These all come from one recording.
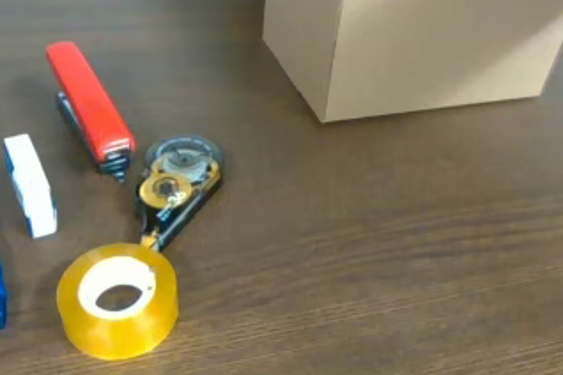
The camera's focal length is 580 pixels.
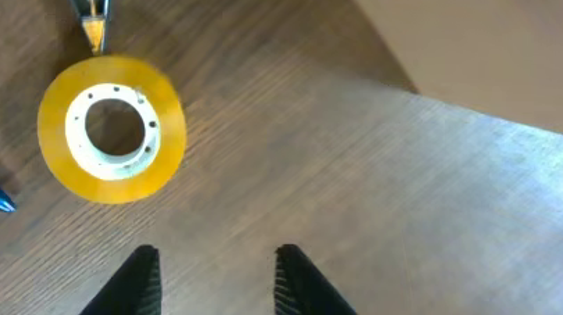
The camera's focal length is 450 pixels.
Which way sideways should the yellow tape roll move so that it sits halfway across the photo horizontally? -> right
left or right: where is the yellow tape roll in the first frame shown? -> left
